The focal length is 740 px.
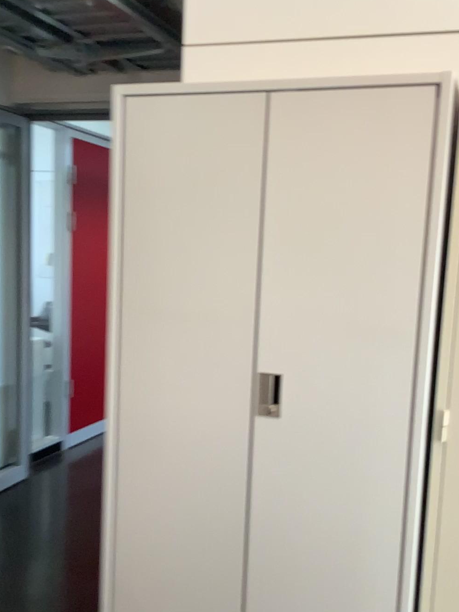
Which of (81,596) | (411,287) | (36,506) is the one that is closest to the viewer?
(411,287)

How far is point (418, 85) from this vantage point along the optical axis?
6.49 ft

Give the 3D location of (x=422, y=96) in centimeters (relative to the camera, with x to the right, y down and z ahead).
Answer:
(51, -55, 198)

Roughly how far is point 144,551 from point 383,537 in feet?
2.55

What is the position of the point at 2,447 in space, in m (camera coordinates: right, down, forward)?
(-1.35, 0.84, 4.31)

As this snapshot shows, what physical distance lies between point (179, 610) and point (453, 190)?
1525mm

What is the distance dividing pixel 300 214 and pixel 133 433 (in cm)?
86

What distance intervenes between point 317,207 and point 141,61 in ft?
6.15

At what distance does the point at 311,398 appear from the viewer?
6.99ft

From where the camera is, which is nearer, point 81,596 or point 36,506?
point 81,596

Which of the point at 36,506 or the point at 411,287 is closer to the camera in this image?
the point at 411,287

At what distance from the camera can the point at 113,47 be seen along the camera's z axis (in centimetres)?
342

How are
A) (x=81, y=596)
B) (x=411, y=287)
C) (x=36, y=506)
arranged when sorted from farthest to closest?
1. (x=36, y=506)
2. (x=81, y=596)
3. (x=411, y=287)

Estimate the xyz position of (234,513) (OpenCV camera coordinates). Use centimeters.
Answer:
(2, 63, 223)

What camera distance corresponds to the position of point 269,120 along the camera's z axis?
6.97ft

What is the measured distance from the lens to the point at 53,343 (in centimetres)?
491

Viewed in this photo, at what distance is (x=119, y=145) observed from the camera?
2294 mm

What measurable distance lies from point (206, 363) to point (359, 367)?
18.3 inches

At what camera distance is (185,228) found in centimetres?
223

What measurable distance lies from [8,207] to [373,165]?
2780 millimetres

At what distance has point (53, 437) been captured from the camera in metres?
4.92

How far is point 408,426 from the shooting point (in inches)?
80.0

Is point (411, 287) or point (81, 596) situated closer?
point (411, 287)
